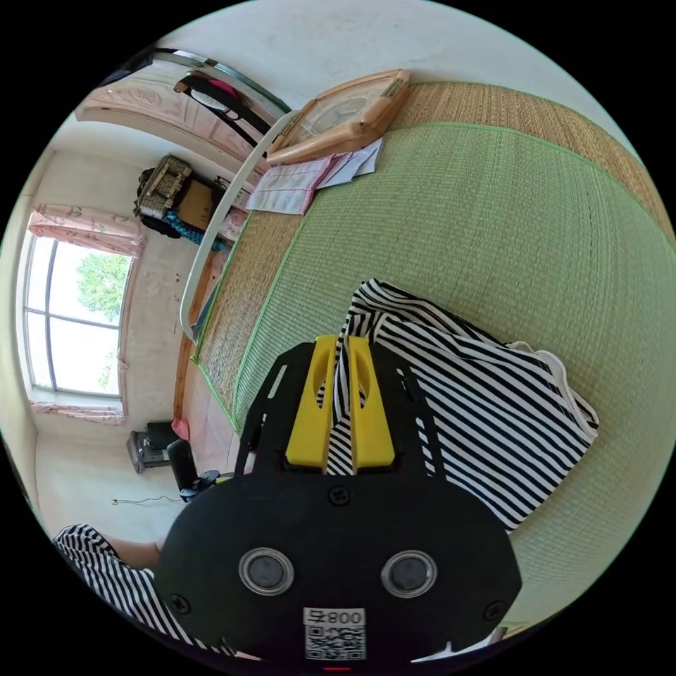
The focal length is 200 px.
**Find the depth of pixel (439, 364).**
I'd estimate 225 millimetres.

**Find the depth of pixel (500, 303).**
I'd estimate 195 millimetres.

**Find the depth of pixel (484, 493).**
I'd estimate 165 millimetres.

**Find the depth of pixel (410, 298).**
I'd estimate 248 millimetres.

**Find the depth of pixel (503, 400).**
I'd estimate 179 millimetres.

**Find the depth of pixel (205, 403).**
I'd estimate 2290 millimetres.

